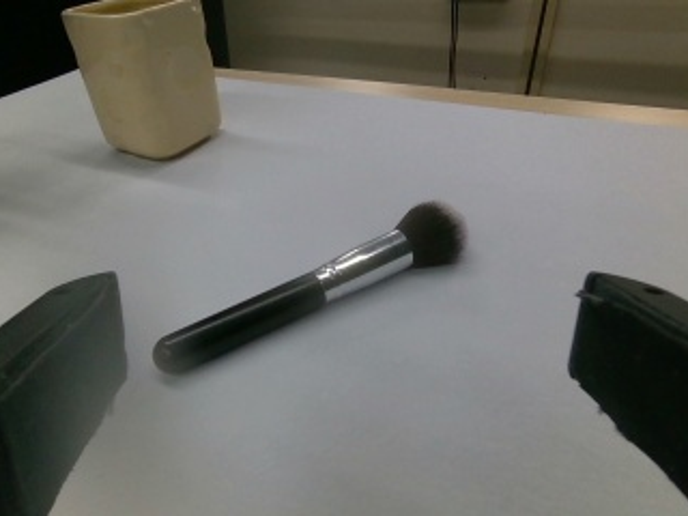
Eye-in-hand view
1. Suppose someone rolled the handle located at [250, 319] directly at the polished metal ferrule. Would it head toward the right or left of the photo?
Right
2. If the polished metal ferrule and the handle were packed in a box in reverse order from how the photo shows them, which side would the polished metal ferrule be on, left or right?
Left
